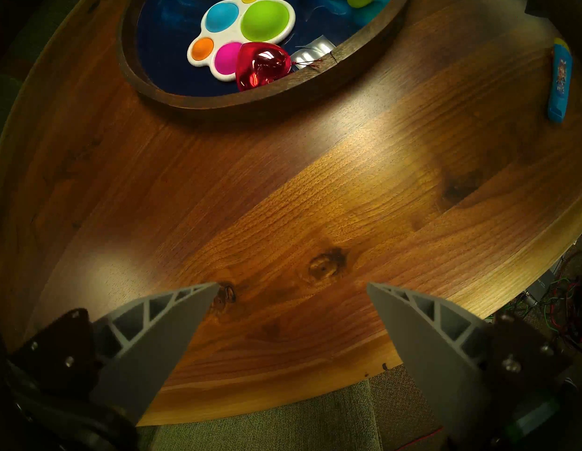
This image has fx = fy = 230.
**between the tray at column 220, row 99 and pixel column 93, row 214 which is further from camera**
pixel column 93, row 214

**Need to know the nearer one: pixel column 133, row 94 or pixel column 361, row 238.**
pixel column 361, row 238

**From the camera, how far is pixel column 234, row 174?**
27.4 cm

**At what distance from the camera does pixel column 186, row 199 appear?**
29.2 cm

